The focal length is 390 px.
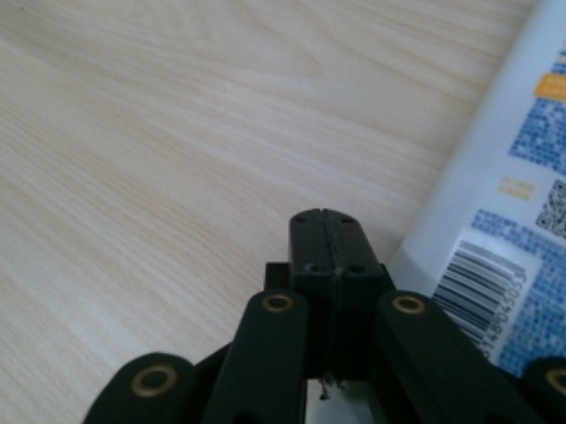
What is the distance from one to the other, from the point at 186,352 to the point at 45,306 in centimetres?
5.8

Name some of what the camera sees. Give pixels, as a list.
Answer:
- bottle (545,177)

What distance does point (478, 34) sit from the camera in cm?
14.3

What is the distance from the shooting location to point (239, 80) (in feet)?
0.514

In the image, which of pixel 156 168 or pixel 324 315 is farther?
pixel 156 168

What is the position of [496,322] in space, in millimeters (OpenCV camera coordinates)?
(51, 26, 91)

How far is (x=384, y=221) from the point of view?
4.95 inches

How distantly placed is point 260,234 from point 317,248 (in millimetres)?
50

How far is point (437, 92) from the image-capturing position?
138mm

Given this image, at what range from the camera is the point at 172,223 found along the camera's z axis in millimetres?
140

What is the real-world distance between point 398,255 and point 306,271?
47 mm

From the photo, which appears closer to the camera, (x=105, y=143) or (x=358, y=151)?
(x=358, y=151)

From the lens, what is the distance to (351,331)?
2.98 inches

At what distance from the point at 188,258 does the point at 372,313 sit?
78 millimetres

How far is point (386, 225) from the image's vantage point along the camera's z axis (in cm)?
12.5

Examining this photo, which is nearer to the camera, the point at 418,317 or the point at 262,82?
the point at 418,317

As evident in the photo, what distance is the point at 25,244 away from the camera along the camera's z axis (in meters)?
0.150

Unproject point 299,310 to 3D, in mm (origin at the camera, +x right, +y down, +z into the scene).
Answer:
(3, 17, 69)
